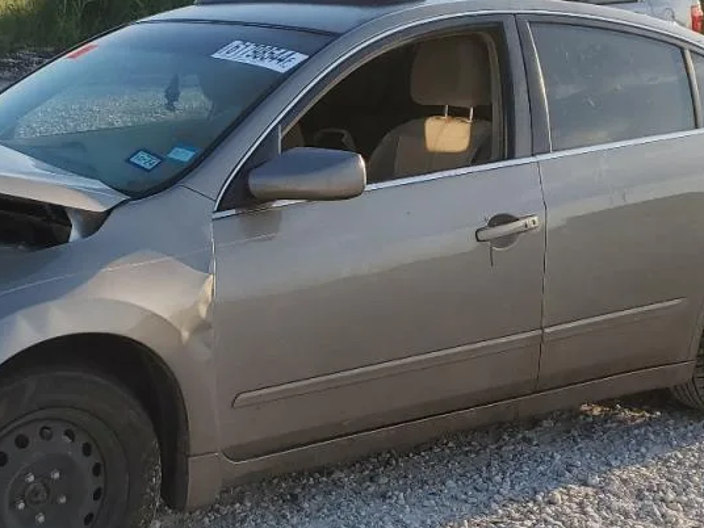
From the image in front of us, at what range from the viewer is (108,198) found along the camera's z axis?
3.81 metres

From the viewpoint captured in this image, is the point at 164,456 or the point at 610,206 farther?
the point at 610,206

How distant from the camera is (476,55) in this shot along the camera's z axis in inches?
185

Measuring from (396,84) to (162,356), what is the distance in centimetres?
135

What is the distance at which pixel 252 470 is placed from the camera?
13.4 feet

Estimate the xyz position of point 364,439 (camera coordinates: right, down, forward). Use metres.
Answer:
(0.04, 0.57, 4.36)

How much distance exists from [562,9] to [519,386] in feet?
4.41

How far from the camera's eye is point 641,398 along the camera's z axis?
5.84m

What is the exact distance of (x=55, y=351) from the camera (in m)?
3.61

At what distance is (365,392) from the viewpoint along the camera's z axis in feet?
14.1

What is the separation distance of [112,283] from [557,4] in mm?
2127

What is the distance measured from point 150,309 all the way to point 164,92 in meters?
1.00

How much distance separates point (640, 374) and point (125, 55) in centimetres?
223

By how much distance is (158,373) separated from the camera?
12.6 feet

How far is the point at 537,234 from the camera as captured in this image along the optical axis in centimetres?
462

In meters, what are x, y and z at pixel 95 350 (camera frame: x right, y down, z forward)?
(-0.72, 0.24, 3.74)

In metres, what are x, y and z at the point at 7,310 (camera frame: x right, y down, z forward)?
(-0.90, 0.12, 3.42)

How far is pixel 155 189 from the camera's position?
3.91 metres

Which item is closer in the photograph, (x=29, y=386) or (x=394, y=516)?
(x=29, y=386)

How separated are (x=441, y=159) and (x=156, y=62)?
1.02 meters
